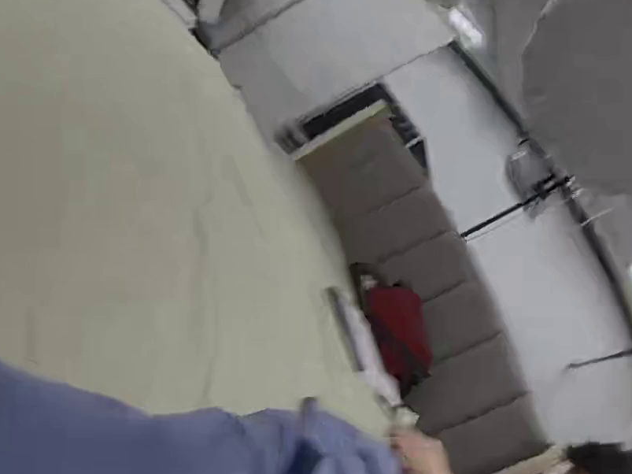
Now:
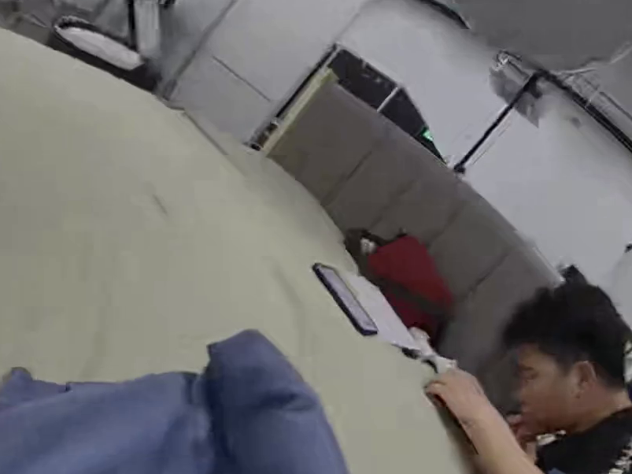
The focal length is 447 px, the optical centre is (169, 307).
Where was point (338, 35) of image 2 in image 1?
[388, 70]
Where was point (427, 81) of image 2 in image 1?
[448, 144]
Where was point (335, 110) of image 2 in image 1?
[379, 145]
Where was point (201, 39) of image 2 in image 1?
[257, 23]
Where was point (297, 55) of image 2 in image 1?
[345, 74]
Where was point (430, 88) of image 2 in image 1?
[448, 151]
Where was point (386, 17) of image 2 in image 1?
[433, 69]
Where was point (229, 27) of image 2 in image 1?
[288, 22]
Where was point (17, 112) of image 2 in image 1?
[130, 39]
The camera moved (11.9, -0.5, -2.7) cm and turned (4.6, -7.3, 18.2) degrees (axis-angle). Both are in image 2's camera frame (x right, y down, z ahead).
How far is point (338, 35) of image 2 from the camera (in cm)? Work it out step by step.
Same point in image 1: (388, 70)
Lens distortion: too large to triangulate
Depth ≈ 242.8 cm
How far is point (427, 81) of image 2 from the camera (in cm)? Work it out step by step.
Same point in image 1: (448, 144)
Lens distortion: too large to triangulate
Depth ≈ 577.4 cm
